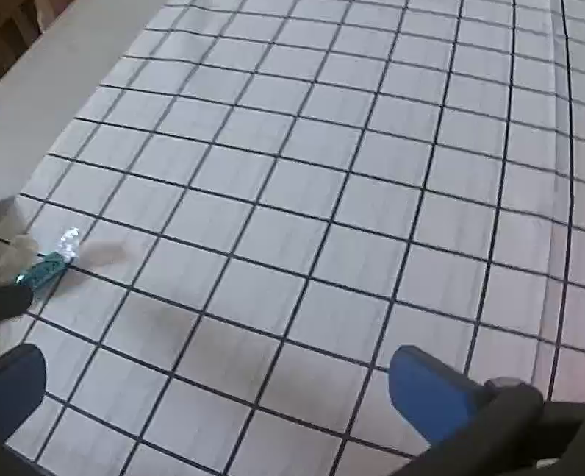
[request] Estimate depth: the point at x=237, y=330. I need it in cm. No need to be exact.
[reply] About 29cm
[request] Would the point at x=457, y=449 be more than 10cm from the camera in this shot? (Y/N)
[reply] N
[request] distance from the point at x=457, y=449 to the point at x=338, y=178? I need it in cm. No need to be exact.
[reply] About 27cm
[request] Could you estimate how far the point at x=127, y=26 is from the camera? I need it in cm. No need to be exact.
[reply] About 46cm
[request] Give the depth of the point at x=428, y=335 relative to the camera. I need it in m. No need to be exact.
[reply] About 0.27m
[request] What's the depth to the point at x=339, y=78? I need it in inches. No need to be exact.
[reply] About 15in
